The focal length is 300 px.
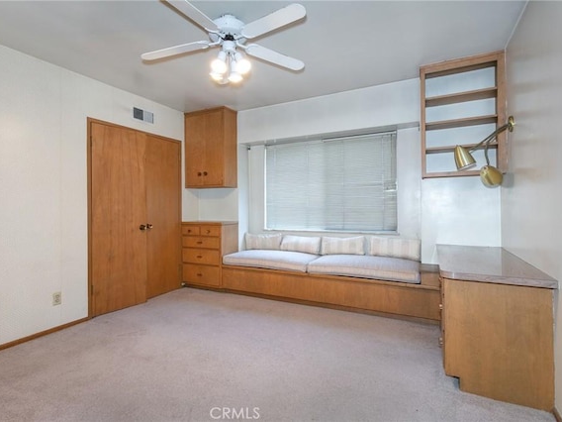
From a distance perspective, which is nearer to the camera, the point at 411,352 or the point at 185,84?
the point at 411,352

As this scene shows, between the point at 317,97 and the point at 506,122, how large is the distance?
2.00 metres

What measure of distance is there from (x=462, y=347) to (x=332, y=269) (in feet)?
5.07

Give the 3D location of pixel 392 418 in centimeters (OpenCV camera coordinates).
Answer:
(60, 112, 163)

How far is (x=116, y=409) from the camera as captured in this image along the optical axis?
5.48 feet

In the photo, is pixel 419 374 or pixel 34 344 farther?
pixel 34 344

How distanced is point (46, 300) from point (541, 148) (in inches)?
161

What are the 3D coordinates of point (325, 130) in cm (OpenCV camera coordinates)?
(55, -101, 375)

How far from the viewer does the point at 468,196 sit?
3.01 metres

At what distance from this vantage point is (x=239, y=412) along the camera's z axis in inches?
64.9

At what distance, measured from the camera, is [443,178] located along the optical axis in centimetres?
308

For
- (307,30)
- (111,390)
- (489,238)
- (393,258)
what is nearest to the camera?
(111,390)

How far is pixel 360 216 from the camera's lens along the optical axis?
389 cm

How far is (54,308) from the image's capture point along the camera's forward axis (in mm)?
2795

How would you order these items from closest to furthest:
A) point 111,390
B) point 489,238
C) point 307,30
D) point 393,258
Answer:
point 111,390 < point 307,30 < point 489,238 < point 393,258

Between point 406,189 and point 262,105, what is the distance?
7.13 feet

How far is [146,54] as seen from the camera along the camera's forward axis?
2.07 m

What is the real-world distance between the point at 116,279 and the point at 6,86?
2.10 meters

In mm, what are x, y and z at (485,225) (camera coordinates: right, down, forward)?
(1967, 137, 2938)

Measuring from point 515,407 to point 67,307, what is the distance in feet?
12.0

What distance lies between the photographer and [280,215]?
443cm

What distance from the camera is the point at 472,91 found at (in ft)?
9.08

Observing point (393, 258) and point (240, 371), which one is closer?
point (240, 371)
